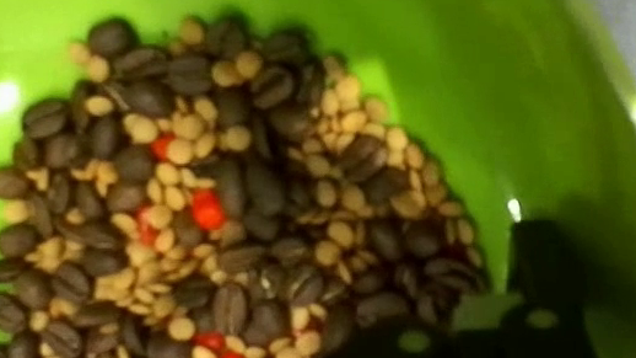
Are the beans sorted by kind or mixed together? Mixed together
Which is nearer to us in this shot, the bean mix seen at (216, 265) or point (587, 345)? Point (587, 345), by the look of it.
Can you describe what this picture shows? A blurry close-up shows dark brown beans that look like coffee beans mixed with small tan lentil-like pieces and a few red bits on a bright green surface, with part of a dark gripper at the lower right.
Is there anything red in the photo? Yes, there are a few small red pieces in the pile.
